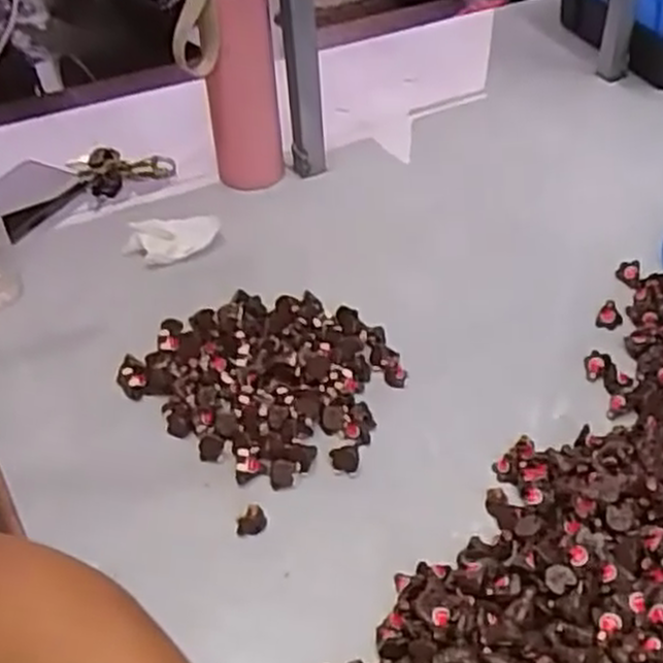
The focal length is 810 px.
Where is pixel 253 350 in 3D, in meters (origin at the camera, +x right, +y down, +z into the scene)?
(-0.062, 0.016, 0.665)

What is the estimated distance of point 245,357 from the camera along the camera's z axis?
2.140ft

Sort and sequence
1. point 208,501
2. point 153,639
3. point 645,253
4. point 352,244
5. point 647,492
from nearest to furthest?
point 153,639 → point 647,492 → point 208,501 → point 645,253 → point 352,244

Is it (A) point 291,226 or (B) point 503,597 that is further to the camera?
(A) point 291,226

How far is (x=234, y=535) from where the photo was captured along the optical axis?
1.816 ft

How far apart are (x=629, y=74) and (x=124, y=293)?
0.674 m

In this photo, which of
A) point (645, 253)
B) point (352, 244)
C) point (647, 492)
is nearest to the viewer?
point (647, 492)

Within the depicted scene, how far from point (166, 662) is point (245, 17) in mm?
572

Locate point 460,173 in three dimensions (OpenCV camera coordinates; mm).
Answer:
(146, -176, 917)

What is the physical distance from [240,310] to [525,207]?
349mm

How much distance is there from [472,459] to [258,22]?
17.67 inches

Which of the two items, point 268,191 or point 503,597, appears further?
point 268,191

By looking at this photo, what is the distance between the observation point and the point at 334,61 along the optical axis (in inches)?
41.56

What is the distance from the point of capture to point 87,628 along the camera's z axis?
43.3cm

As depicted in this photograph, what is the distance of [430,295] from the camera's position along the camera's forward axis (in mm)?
804

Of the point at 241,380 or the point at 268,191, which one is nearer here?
the point at 241,380

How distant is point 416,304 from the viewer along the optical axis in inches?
31.43

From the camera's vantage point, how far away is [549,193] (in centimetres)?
87.4

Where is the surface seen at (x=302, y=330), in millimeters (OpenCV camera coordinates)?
(-23, 0, 678)

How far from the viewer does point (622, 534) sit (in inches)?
19.90

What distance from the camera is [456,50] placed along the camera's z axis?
1.073 meters

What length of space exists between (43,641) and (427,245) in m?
0.542

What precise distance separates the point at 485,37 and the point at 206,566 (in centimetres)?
83.2
